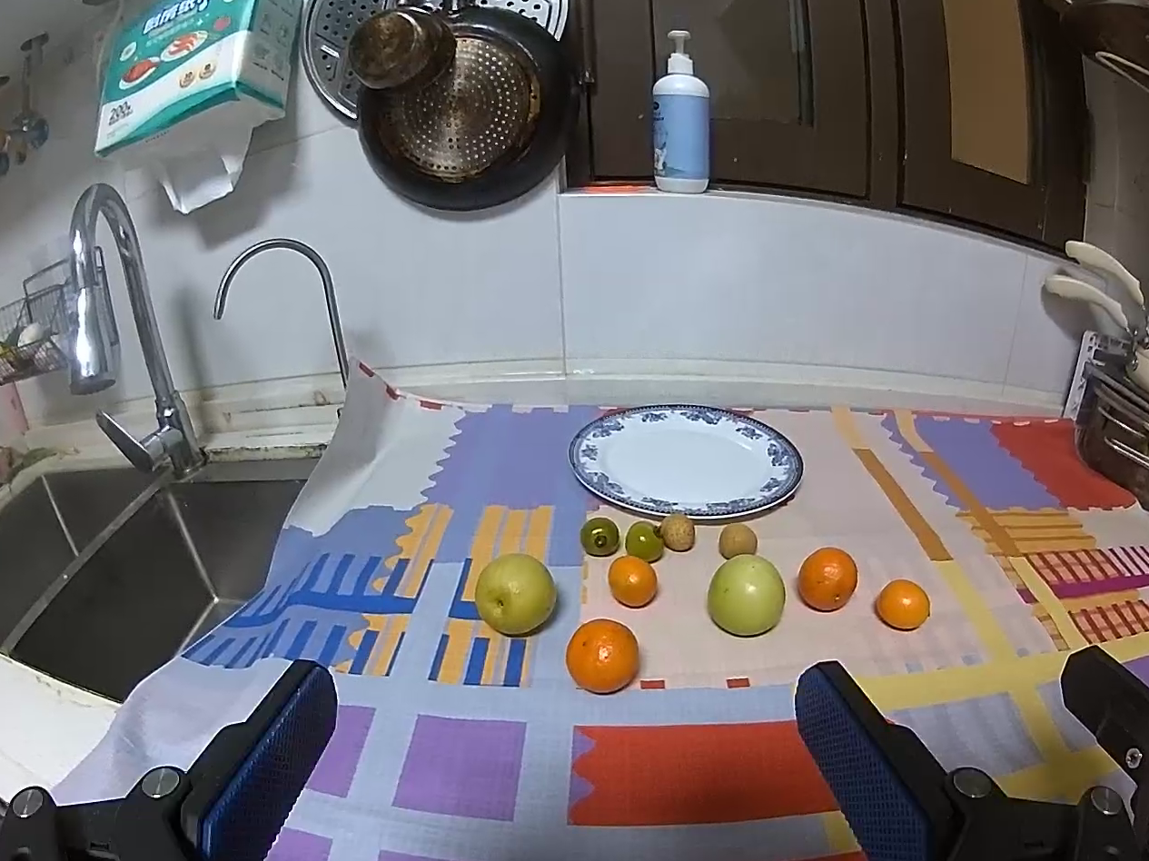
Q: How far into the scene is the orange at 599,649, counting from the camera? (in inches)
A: 11.4in
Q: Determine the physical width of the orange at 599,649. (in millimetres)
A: 39mm
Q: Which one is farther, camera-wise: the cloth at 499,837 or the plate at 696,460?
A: The plate
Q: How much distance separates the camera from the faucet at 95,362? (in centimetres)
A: 33.4cm
